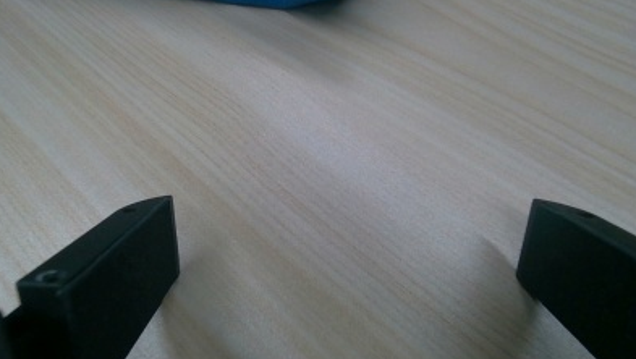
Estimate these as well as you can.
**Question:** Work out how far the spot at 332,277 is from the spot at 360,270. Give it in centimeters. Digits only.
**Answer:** 0.8

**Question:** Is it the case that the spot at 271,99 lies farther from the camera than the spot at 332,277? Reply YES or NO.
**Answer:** YES

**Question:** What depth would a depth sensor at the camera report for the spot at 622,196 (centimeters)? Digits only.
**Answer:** 10.8

